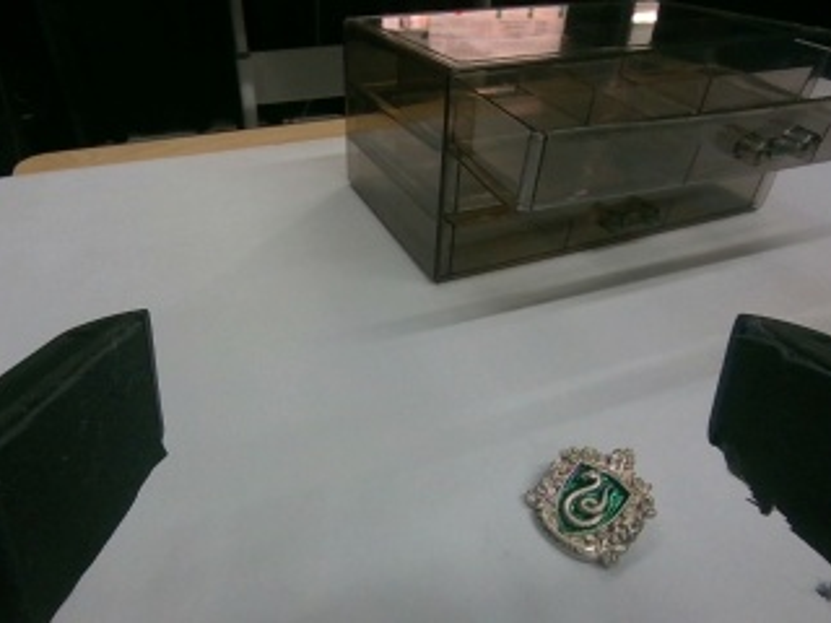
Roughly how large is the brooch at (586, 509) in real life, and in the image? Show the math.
Physical size ≈ 3.5 cm
Edge pixels: (555, 541), (632, 464)
Size in pixels = √((632 − 555)² + (541 − 464)²) = 109 px
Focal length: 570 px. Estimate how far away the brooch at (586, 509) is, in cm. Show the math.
Distance from the camera = focal length × physical size / size in pixels = 570 × 3.5 / 109 = 18.3 cm
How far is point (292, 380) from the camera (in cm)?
23.8
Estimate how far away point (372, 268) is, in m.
0.306
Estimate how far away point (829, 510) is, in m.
0.069
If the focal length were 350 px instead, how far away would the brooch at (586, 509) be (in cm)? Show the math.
Distance from the camera = focal length × physical size / size in pixels = 350 × 3.5 / 109 = 11.2 cm
